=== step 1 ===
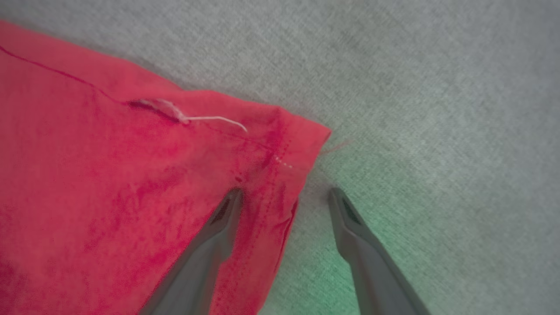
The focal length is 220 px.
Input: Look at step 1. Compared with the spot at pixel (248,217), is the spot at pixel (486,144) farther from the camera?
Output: Yes
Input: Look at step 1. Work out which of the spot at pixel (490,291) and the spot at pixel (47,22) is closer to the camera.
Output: spot at pixel (47,22)
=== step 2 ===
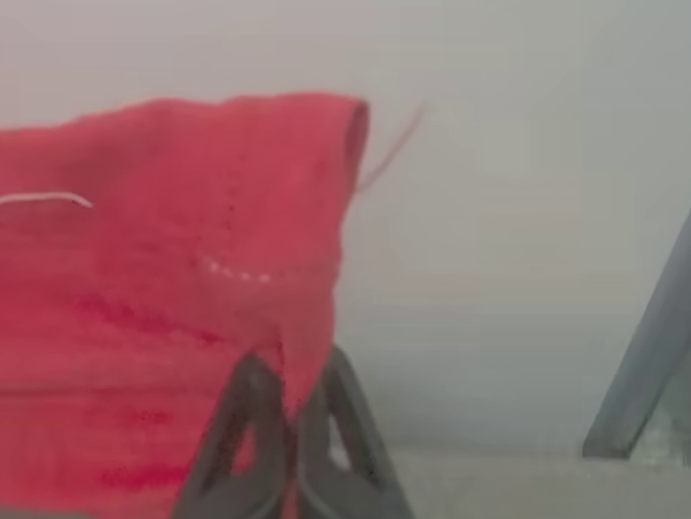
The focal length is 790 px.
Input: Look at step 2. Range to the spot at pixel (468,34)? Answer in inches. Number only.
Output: 14.0
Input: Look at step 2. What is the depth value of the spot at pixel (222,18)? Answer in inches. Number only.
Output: 13.4
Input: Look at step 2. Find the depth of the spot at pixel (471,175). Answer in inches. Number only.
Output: 16.3
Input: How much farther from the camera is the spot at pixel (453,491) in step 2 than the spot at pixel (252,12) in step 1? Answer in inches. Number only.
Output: 8.1
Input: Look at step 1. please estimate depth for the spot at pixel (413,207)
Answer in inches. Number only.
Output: 4.6
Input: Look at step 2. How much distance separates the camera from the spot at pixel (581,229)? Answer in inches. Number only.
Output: 17.6
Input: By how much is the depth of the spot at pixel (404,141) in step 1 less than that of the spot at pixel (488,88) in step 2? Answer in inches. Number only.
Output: 10.4
